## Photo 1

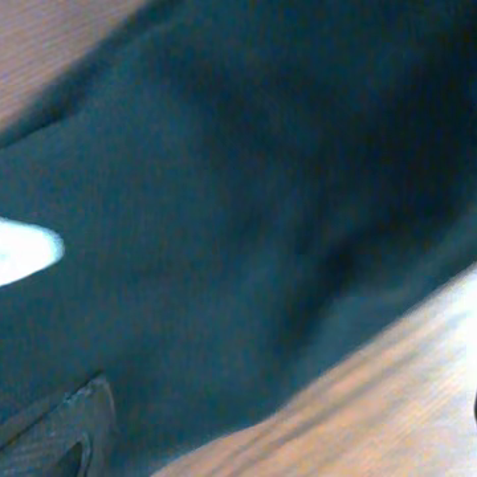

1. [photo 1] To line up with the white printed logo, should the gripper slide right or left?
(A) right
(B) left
B
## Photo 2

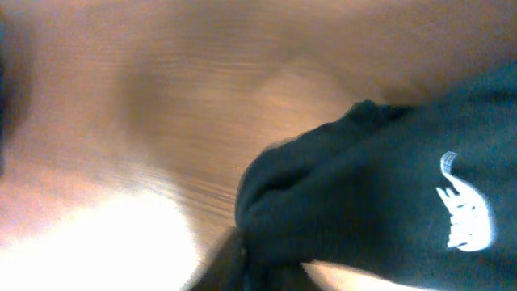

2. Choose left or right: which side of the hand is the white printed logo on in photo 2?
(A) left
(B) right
B
